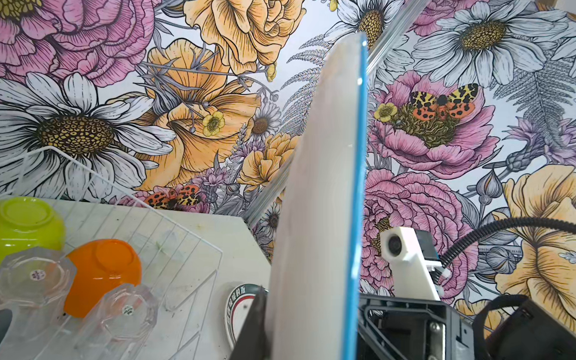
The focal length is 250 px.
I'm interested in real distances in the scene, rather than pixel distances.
### The spot at pixel x=447, y=230 to the spot at pixel x=518, y=76, how far?
37.6cm

### Tell me the distance between the camera and the spot at pixel x=72, y=35.
35.6cm

### Range to the spot at pixel x=113, y=126?
47.0cm

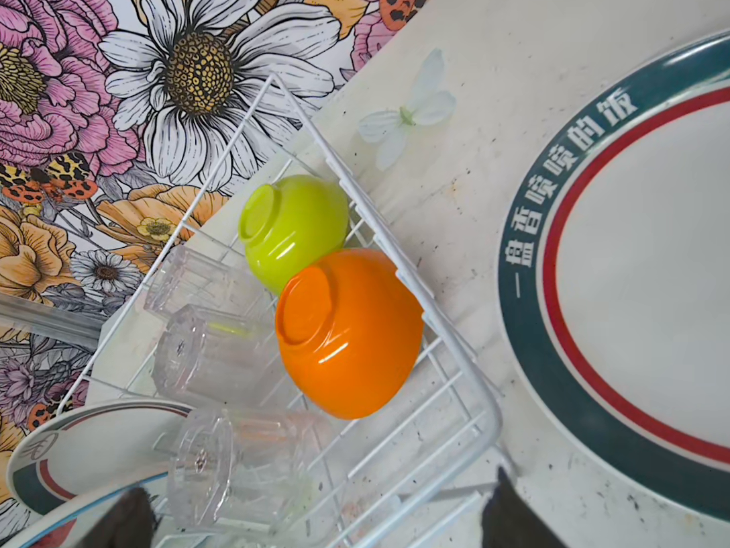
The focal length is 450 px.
### The spot at pixel x=578, y=236 to the spot at pixel x=568, y=111, how far?
9.5cm

### Tell me the distance between the camera and the spot at pixel x=578, y=236.
25.8cm

### Range to the spot at pixel x=4, y=228?
65.2cm

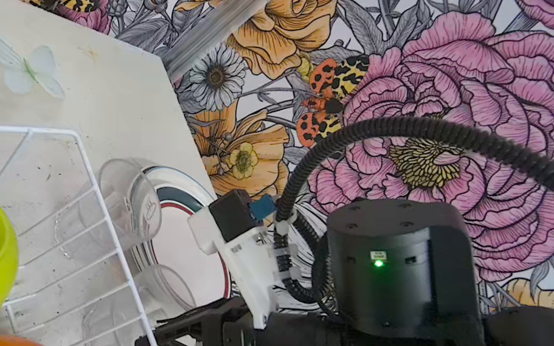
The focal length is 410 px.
### The spot at pixel x=496, y=106 to the spot at pixel x=292, y=321, how far?
48.9cm

### Tell me the distance between the camera and the spot at pixel x=292, y=321.
29.2cm

### Range to the spot at pixel x=252, y=81?
79.2cm

